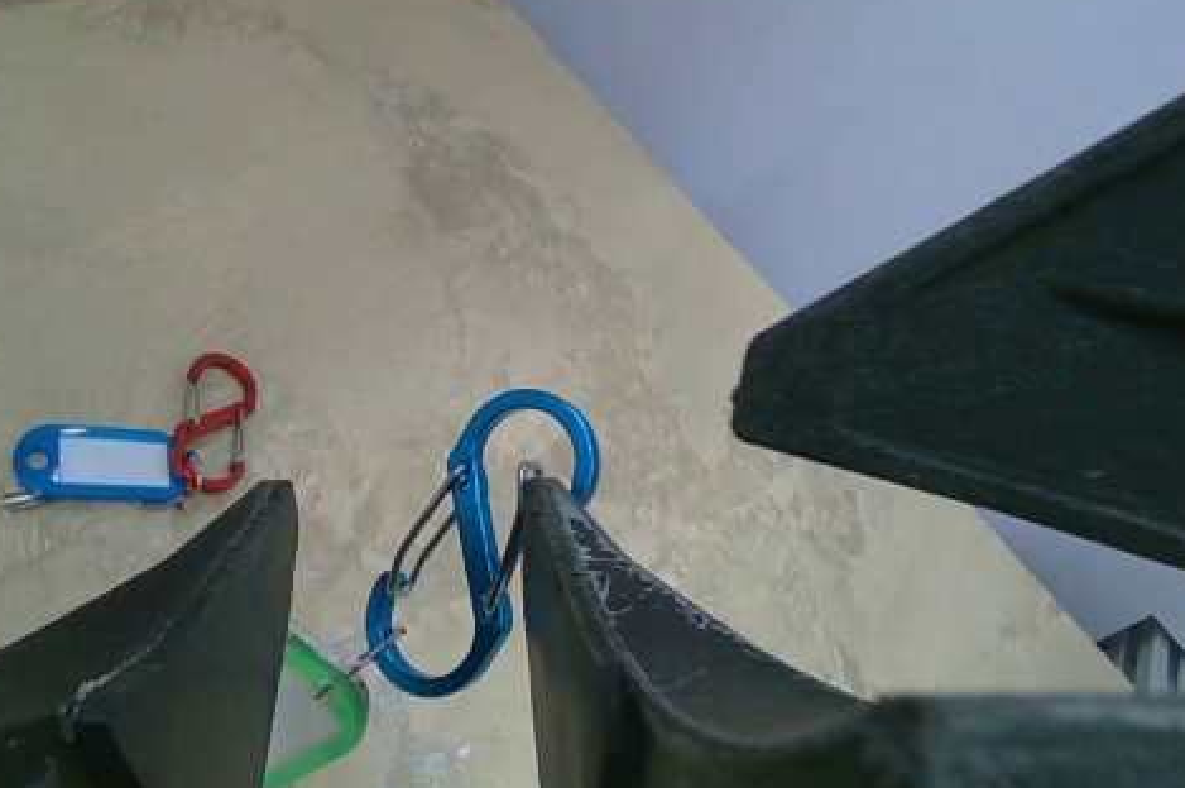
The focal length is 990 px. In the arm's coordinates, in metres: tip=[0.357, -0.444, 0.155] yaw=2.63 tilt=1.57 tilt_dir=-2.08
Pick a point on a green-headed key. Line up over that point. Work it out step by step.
Green-headed key: pixel (301, 713)
Going straight down, the gripper lands at: (148, 776)
Gap right in the image ≈ 0.038 m
Gap up in the image ≈ 0.022 m
Image right, in the arm's axes = (cos(yaw), sin(yaw)) = (cos(2.63), sin(2.63)) = (-0.872, 0.490)
Image up, in the arm's axes = (-sin(yaw), cos(yaw)) = (-0.490, -0.872)
Move = gap right × image right + gap up × image up = 0.038 × (-0.872, 0.490) + 0.022 × (-0.490, -0.872) = (-0.044, -0.001) m
New position = tip + move = (0.357, -0.444) + (-0.044, -0.001) = (0.313, -0.445) m
Distance to move = √((-0.044)² + (-0.001)²) = 0.044 m
Already lined up (within 0.02 m)? 0.044 ≥ 0.02, so no
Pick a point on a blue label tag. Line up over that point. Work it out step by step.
Blue label tag: pixel (109, 460)
Going straight down, the gripper lands at: (148, 776)
Gap right in the image ≈ -0.029 m
Gap up in the image ≈ 0.078 m
Image right, in the arm's axes = (cos(yaw), sin(yaw)) = (cos(2.63), sin(2.63)) = (-0.872, 0.490)
Image up, in the arm's axes = (-sin(yaw), cos(yaw)) = (-0.490, -0.872)
Move = gap right × image right + gap up × image up = -0.029 × (-0.872, 0.490) + 0.078 × (-0.490, -0.872) = (-0.013, -0.082) m
New position = tip + move = (0.357, -0.444) + (-0.013, -0.082) = (0.344, -0.526) m
Distance to move = √((-0.013)² + (-0.082)²) = 0.083 m
Already lined up (within 0.02 m)? 0.083 ≥ 0.02, so no
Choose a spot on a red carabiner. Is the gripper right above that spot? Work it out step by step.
Red carabiner: pixel (221, 423)
Going straight down, the gripper lands at: (148, 776)
Gap right in the image ≈ 0.000 m
Gap up in the image ≈ 0.101 m
Image right, in the arm's axes = (cos(yaw), sin(yaw)) = (cos(2.63), sin(2.63)) = (-0.872, 0.490)
Image up, in the arm's axes = (-sin(yaw), cos(yaw)) = (-0.490, -0.872)
Move = gap right × image right + gap up × image up = 0.000 × (-0.872, 0.490) + 0.101 × (-0.490, -0.872) = (-0.049, -0.088) m
New position = tip + move = (0.357, -0.444) + (-0.049, -0.088) = (0.308, -0.532) m
Distance to move = √((-0.049)² + (-0.088)²) = 0.101 m
Lined up (within 0.02 m)? 0.101 ≥ 0.02, so no
